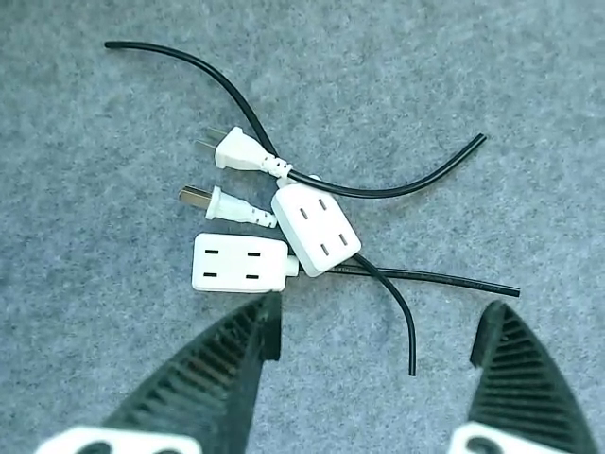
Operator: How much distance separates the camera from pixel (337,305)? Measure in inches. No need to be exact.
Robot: 10
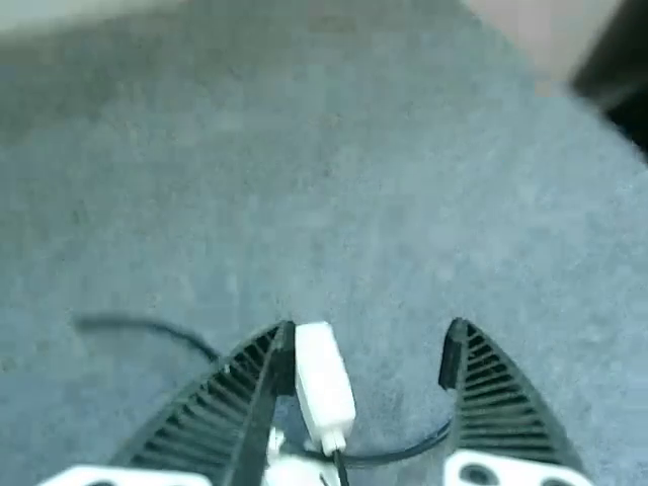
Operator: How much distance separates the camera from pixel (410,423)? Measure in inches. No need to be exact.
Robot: 9
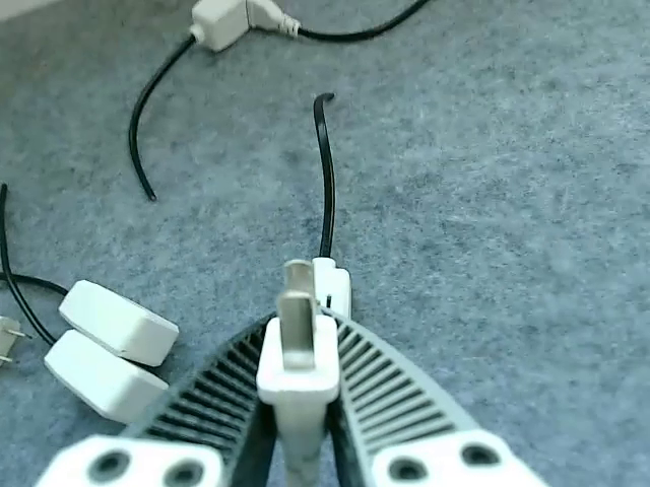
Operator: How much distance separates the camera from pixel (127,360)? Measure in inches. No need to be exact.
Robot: 8
